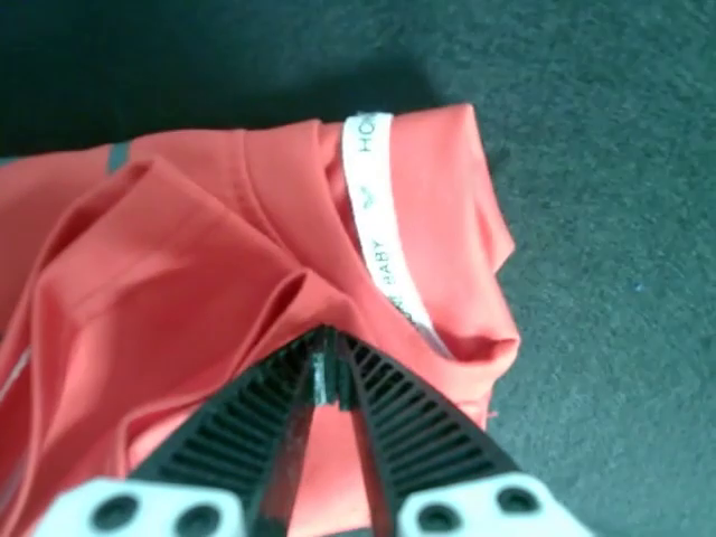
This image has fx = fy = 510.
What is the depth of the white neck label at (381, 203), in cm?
12.3
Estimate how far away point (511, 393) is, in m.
0.160
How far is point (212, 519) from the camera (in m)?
0.074
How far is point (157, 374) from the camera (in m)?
0.125
